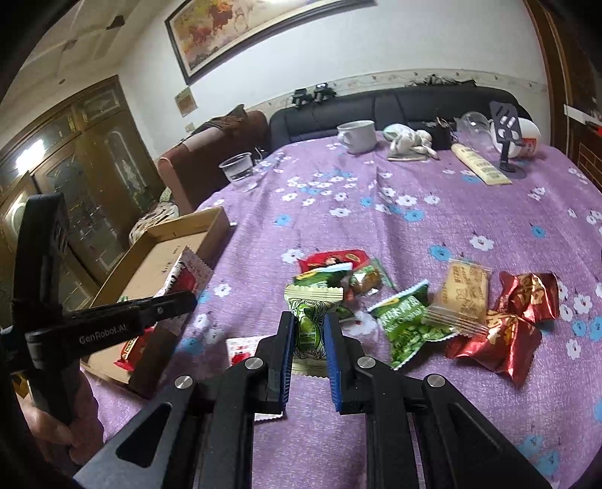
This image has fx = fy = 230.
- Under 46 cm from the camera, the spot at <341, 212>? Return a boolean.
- True
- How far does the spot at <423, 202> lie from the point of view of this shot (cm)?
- 26.5 cm
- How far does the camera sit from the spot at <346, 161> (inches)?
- 17.9 in
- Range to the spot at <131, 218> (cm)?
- 245.7 cm
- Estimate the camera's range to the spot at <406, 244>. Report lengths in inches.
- 8.8 in
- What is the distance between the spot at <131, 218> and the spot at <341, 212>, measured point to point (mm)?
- 3291 mm
